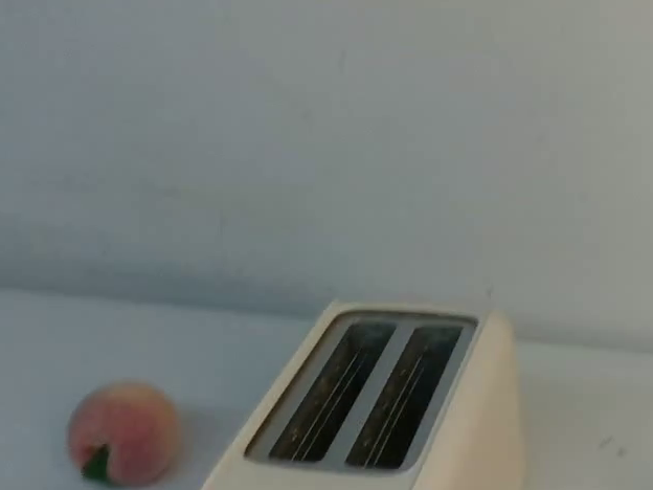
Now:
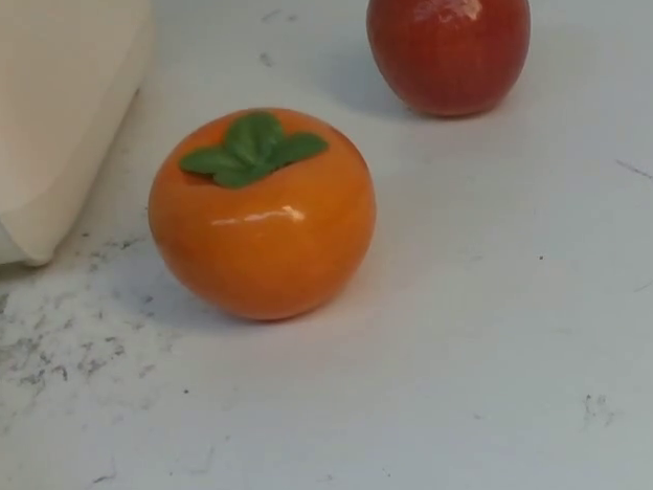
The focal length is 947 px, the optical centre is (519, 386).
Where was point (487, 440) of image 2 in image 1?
out of view
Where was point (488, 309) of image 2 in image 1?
out of view
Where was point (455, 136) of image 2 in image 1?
out of view
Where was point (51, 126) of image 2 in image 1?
out of view
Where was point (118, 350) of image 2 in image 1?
out of view
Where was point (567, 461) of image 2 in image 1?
out of view
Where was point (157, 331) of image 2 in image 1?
out of view
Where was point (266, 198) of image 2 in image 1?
out of view
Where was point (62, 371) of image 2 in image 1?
out of view
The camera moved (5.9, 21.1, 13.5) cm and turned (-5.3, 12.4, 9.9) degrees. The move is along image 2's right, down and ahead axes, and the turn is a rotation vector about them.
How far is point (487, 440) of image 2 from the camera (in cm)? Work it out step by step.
Same point in image 1: out of view, so can't triangulate
Depth: about 30.6 cm
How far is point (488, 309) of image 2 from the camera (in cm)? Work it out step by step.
Same point in image 1: out of view, so can't triangulate
Depth: about 35.7 cm
